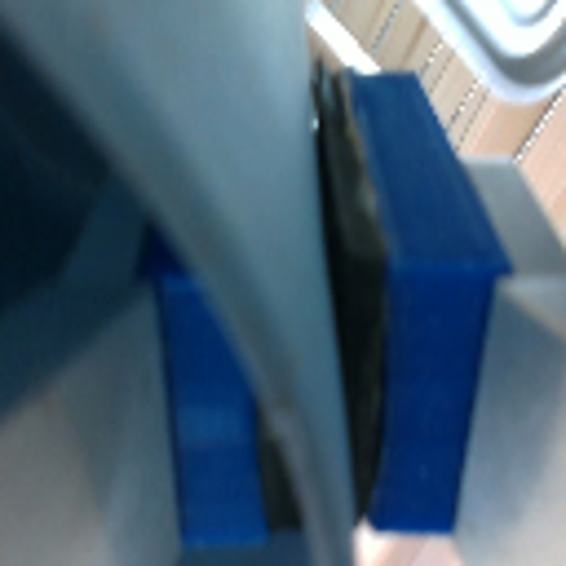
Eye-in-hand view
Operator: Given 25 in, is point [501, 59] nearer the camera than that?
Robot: Yes.
